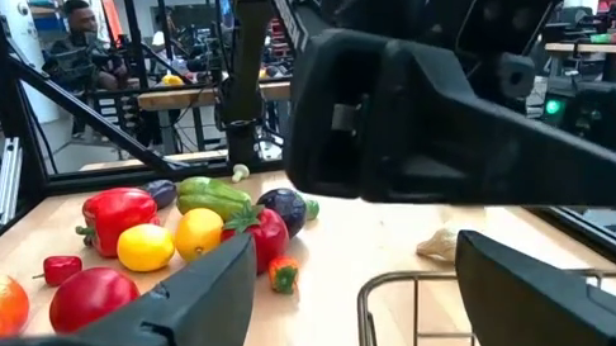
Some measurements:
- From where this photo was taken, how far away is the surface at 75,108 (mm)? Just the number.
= 737
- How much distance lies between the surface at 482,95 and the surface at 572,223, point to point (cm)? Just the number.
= 36.4
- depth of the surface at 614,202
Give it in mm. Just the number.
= 107
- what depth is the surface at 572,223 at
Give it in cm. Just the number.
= 46.9
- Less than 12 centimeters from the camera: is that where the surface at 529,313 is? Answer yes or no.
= yes
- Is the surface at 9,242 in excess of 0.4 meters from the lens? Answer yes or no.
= yes
